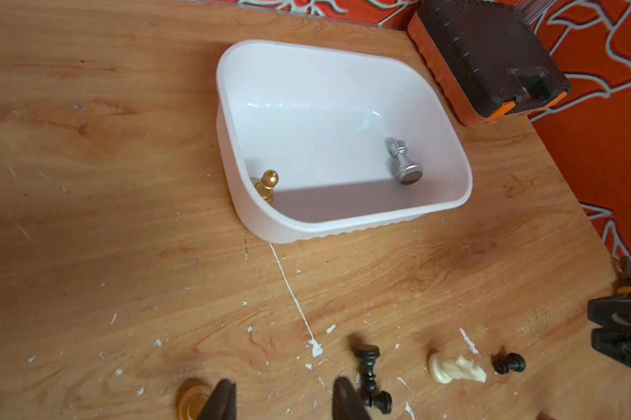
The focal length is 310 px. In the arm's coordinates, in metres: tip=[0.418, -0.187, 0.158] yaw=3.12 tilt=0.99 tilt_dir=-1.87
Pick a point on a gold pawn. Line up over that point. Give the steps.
Gold pawn: at (266, 184)
Where the gripper would land: (205, 388)
Gap right in the picture: about 0.027 m
Gap up in the picture: about 0.137 m
Picture right, in the arm's axes = (cos(yaw), sin(yaw)) = (cos(3.12), sin(3.12)) = (-1.000, 0.022)
Picture up, in the arm's axes = (-sin(yaw), cos(yaw)) = (-0.022, -1.000)
Move = gap right * picture right + gap up * picture up = 0.027 * (-1.000, 0.022) + 0.137 * (-0.022, -1.000) = (-0.030, -0.136) m
New position = tip + move = (0.418, -0.187) + (-0.030, -0.136) = (0.388, -0.323) m
Distance to move = sqrt((-0.030)^2 + (-0.136)^2) = 0.139 m
Lined up before moving (within 0.02 m)? 0.139 >= 0.02, so no
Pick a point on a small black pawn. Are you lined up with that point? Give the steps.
Small black pawn: at (512, 363)
Where the gripper would land: (205, 388)
Gap right in the picture: about 0.301 m
Gap up in the picture: about 0.018 m
Picture right, in the arm's axes = (cos(yaw), sin(yaw)) = (cos(3.12), sin(3.12)) = (-1.000, 0.022)
Picture up, in the arm's axes = (-sin(yaw), cos(yaw)) = (-0.022, -1.000)
Move = gap right * picture right + gap up * picture up = 0.301 * (-1.000, 0.022) + 0.018 * (-0.022, -1.000) = (-0.301, -0.011) m
New position = tip + move = (0.418, -0.187) + (-0.301, -0.011) = (0.117, -0.198) m
Distance to move = sqrt((-0.301)^2 + (-0.011)^2) = 0.301 m
Lined up (within 0.02 m)? 0.301 >= 0.02, so no
